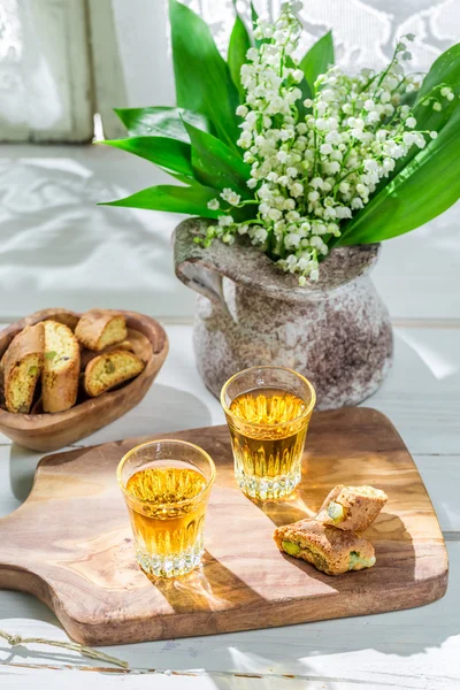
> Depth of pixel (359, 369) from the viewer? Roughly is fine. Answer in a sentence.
Pixel (359, 369) appears at a camera distance of 34 inches.
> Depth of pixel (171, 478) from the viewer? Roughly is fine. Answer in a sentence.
Pixel (171, 478) appears at a camera distance of 31 inches.
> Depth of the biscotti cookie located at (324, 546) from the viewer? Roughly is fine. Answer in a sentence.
The biscotti cookie located at (324, 546) appears at a camera distance of 30 inches.
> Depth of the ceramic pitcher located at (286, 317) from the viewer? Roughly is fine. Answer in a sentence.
The ceramic pitcher located at (286, 317) appears at a camera distance of 33 inches.
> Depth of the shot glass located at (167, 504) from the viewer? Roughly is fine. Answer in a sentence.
The shot glass located at (167, 504) appears at a camera distance of 29 inches.
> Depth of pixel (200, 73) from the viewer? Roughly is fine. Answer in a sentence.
Pixel (200, 73) appears at a camera distance of 35 inches.
